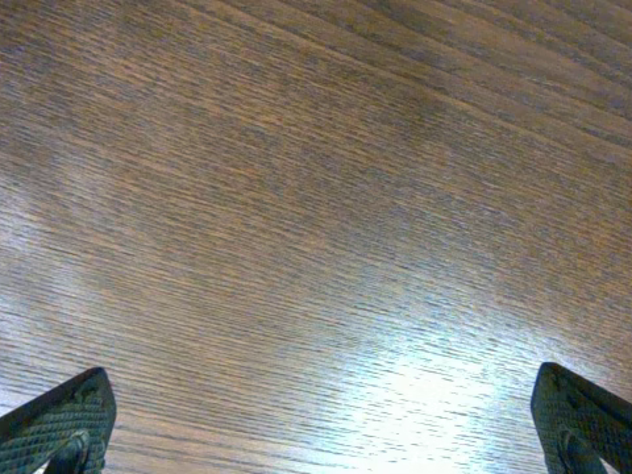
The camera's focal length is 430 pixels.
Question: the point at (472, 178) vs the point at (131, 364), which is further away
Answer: point at (131, 364)

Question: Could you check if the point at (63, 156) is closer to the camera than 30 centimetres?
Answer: yes

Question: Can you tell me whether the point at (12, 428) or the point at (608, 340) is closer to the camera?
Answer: point at (12, 428)

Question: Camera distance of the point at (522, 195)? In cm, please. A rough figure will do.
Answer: 13

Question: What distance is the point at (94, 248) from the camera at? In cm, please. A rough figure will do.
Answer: 14

